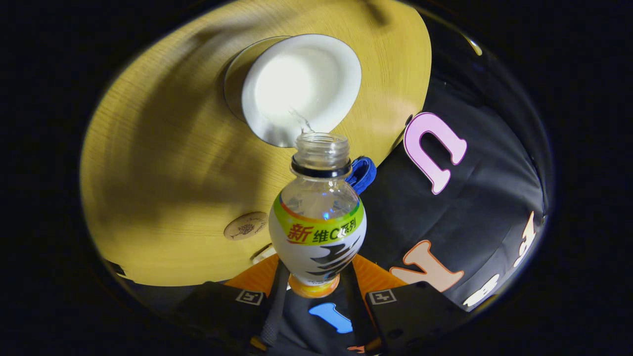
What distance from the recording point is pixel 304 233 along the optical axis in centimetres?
7.6

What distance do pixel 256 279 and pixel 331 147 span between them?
0.108 meters

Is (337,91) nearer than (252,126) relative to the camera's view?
No

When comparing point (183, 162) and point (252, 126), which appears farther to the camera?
point (183, 162)

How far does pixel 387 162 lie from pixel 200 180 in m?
0.635

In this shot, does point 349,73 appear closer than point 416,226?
Yes

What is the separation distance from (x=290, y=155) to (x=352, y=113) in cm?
12.9

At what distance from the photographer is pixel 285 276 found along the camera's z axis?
99mm

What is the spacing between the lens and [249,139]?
0.154 metres

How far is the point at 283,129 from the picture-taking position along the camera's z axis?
0.383 feet

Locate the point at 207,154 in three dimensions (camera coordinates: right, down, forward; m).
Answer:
(-0.110, -0.031, 0.130)

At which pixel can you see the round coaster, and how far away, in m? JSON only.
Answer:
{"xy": [246, 226], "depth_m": 0.262}

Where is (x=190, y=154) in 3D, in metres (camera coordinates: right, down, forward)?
(-0.122, -0.029, 0.114)

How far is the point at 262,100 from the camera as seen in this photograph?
0.095 m

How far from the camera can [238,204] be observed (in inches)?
8.67

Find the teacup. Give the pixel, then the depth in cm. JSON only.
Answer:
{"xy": [301, 86], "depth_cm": 11.2}

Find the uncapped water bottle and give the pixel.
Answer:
[318, 217]

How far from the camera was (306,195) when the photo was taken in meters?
0.082

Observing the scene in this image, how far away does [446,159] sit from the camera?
504mm

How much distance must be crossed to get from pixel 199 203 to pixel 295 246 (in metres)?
0.163
